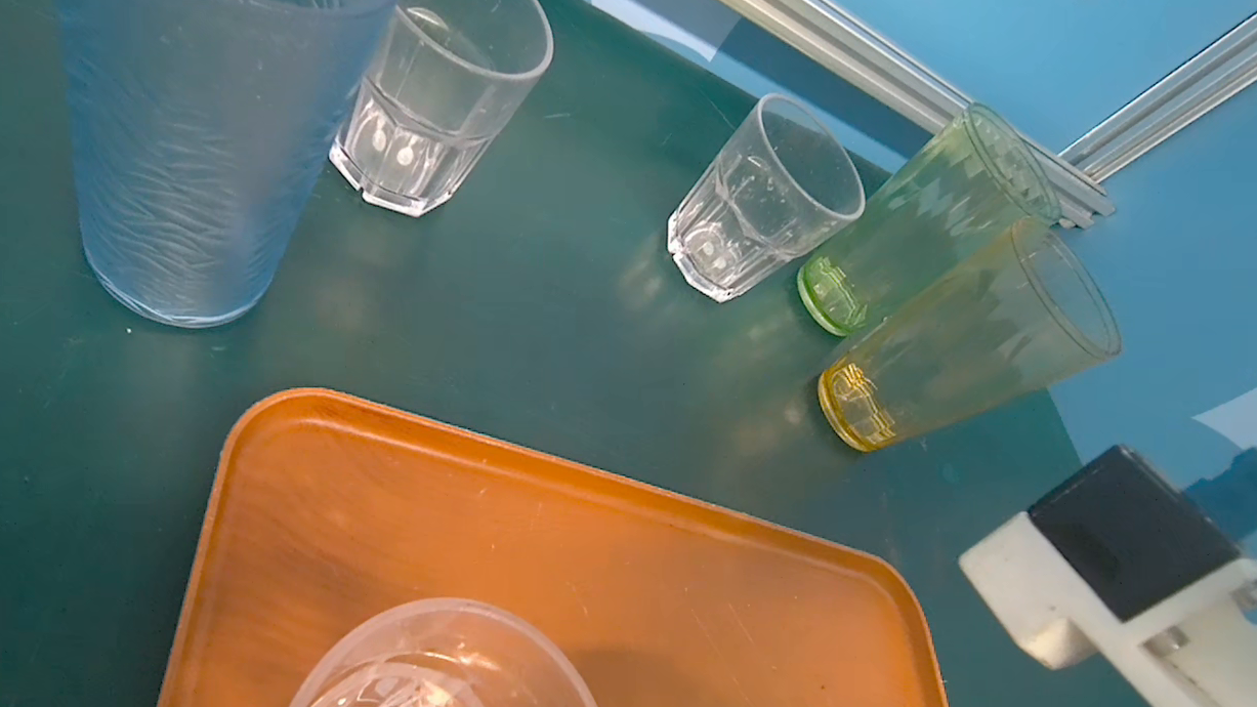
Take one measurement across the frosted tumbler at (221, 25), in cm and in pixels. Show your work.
Physical span ≈ 8.0 cm
Edges: (61, 43), (392, 6)
Span in pixels = sqrt((392 - 61)^2 + (43 - 6)^2) = 333 px
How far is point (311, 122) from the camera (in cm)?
18.6
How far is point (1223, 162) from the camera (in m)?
0.62
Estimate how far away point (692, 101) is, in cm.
53.2
